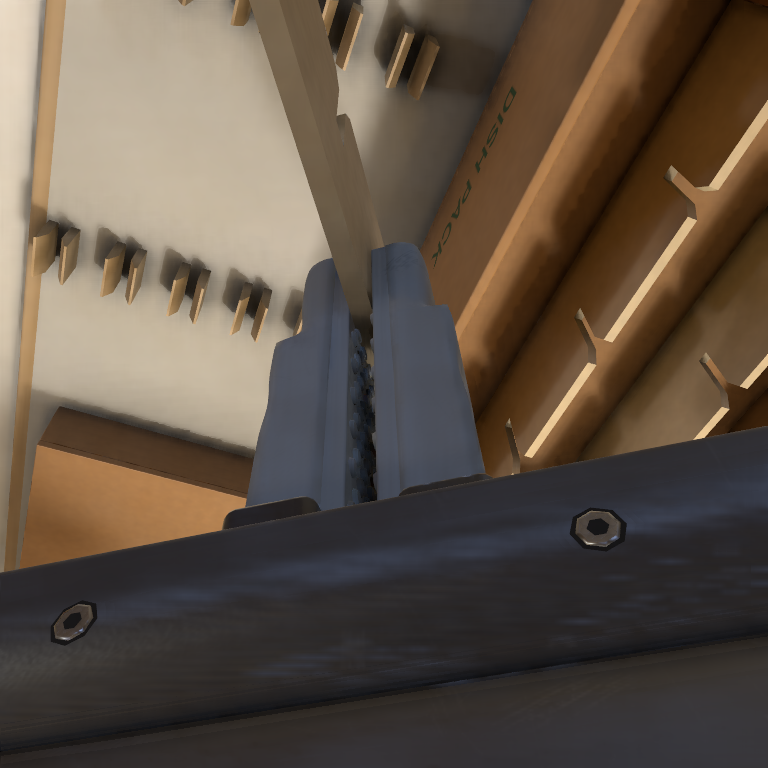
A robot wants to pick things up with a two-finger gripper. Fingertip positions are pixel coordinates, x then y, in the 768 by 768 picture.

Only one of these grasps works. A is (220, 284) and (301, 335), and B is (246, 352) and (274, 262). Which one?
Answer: B

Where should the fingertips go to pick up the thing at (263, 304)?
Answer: [[252, 350], [273, 267]]

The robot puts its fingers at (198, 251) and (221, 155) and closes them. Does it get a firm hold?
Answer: No

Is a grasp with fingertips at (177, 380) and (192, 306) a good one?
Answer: No

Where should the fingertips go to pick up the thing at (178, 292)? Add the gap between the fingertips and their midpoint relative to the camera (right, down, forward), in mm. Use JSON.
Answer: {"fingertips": [[169, 319], [191, 246]], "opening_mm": 43, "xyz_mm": [-97, -47, 319]}

